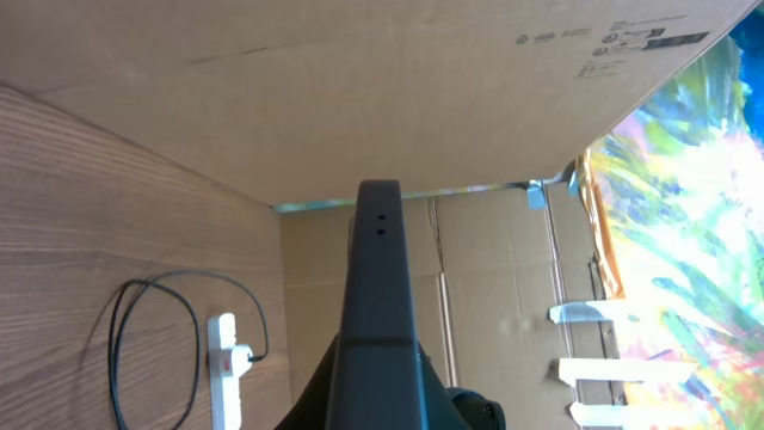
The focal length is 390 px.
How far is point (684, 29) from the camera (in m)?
0.42
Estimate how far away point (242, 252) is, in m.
0.85
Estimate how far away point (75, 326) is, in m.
0.42
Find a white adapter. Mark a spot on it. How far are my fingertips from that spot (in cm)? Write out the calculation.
Where the fingertips would meet: pixel (379, 353), depth ≈ 9.5 cm
White adapter: pixel (229, 354), depth ≈ 65.8 cm
Forward = object depth - fingertip depth = 65.8 - 9.5 = 56.3 cm
Right of the fingertips ≈ -26.0 cm
Down from the fingertips ≈ 20.2 cm
Straight-line distance = √(forward² + right² + down²) = √(56.3² + (-26.0)² + 20.2²) = 65.2 cm
